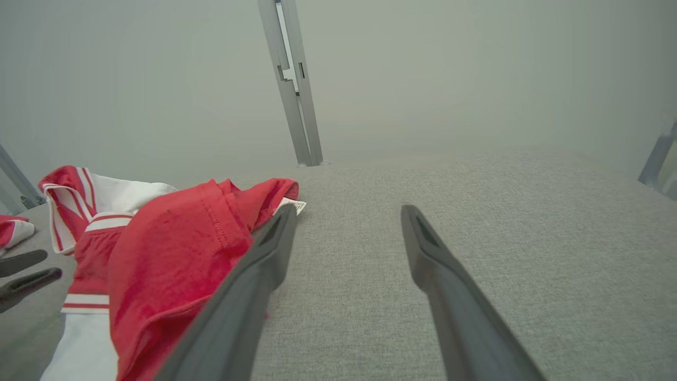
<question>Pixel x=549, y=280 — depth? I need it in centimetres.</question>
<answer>20.1 cm from the camera.</answer>
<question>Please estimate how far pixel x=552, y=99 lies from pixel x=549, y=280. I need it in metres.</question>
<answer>Best guess: 0.641 m.</answer>
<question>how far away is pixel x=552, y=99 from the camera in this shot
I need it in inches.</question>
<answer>Looks like 25.1 in.</answer>
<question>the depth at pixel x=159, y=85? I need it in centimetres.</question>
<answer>Approximately 66.6 cm.</answer>
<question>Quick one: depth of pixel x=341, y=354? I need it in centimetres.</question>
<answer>The camera is 17.6 cm from pixel x=341, y=354.</answer>
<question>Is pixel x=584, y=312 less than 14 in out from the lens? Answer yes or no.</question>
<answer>yes</answer>
